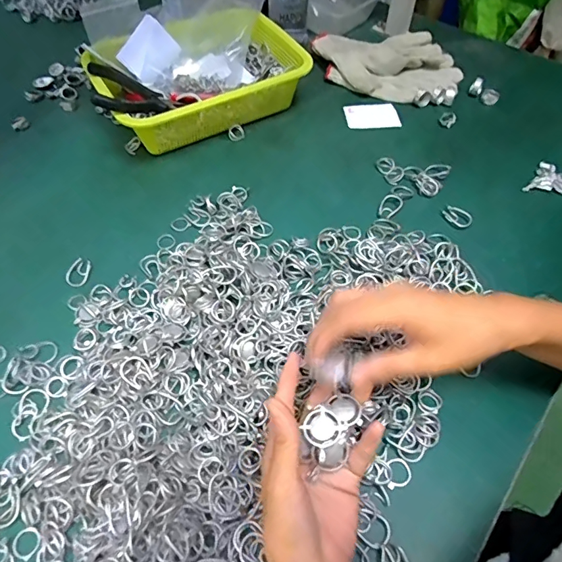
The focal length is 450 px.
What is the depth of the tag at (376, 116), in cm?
64.0
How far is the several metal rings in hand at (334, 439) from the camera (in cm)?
31.8
